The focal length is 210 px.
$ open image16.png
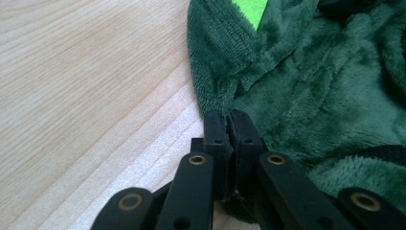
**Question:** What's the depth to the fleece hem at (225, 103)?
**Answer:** approx. 96 mm

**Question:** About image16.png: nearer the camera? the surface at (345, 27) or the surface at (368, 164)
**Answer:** the surface at (368, 164)

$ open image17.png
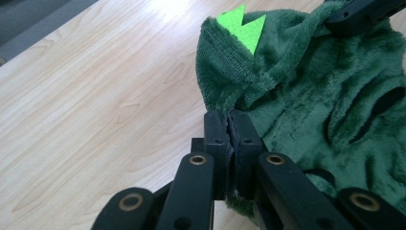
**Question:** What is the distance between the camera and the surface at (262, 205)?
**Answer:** approx. 72 mm

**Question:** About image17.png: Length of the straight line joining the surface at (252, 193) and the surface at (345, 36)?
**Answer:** approx. 108 mm

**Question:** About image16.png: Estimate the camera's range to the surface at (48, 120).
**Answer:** approx. 111 mm

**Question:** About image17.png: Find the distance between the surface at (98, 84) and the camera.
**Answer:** approx. 252 mm

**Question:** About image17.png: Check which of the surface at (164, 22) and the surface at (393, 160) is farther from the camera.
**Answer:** the surface at (164, 22)

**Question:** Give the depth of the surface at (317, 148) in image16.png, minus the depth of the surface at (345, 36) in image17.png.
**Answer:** -37 mm

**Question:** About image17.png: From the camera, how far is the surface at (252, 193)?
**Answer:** approx. 82 mm

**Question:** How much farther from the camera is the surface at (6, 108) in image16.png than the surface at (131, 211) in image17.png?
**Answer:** 58 mm

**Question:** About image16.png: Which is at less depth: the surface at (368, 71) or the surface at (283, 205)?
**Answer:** the surface at (283, 205)

